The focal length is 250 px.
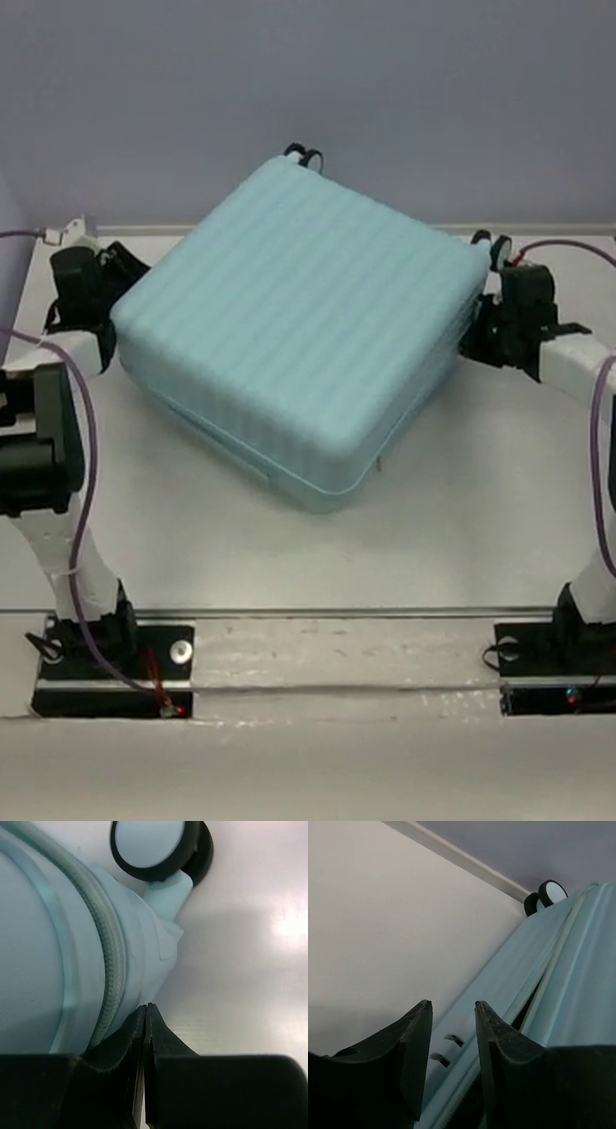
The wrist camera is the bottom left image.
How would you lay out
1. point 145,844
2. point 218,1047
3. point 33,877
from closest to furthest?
point 33,877, point 145,844, point 218,1047

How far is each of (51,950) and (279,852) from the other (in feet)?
0.53

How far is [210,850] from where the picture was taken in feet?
0.59

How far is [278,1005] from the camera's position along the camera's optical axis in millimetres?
182

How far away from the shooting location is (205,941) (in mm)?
194

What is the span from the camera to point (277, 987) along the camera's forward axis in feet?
0.59

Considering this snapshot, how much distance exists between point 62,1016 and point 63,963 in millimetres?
20

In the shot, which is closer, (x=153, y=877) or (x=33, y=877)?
(x=33, y=877)

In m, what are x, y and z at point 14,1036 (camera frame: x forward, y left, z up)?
(0.083, 0.046, -0.020)

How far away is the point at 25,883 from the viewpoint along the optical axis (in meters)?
0.09

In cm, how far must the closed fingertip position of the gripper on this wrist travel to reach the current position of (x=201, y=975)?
6.8

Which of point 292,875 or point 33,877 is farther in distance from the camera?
point 292,875

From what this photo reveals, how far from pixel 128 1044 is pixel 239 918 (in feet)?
0.45

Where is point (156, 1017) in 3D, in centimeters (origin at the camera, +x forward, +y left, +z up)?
(11.9, -0.1, -2.0)

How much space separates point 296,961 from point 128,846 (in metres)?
0.14

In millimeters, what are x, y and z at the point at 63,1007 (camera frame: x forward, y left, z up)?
(95, 34, -12)

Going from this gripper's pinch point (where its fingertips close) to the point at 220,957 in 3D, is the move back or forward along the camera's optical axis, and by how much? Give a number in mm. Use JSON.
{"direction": "forward", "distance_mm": 43}

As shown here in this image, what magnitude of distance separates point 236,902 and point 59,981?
140mm

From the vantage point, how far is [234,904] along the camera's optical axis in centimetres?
18.3

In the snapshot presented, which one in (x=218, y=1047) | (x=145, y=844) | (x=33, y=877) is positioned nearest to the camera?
(x=33, y=877)

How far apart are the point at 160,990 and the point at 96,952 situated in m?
0.11

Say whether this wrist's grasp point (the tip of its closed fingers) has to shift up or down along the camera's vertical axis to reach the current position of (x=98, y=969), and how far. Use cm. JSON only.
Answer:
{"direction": "up", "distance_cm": 2.3}

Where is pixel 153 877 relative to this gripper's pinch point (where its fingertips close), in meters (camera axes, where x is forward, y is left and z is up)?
(0.014, -0.003, 0.083)

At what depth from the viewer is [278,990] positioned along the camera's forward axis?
0.593ft

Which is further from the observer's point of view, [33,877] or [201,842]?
[201,842]

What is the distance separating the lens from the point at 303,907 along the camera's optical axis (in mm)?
167

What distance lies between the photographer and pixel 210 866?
0.18 m
